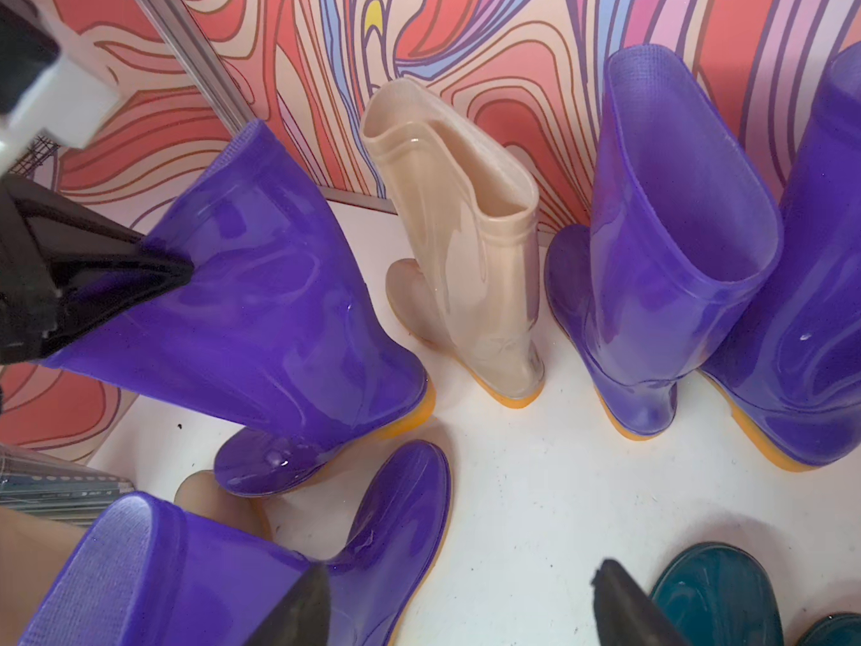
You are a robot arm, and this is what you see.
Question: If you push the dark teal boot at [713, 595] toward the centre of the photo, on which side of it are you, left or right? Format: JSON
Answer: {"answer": "right"}

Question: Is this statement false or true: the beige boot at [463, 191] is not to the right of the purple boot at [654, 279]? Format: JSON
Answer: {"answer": "true"}

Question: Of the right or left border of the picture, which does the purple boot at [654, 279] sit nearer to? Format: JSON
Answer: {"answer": "right"}

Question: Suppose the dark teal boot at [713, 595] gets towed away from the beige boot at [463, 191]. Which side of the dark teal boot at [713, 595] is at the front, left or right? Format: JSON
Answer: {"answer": "right"}

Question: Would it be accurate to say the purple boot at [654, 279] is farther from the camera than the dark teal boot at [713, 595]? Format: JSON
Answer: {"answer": "no"}

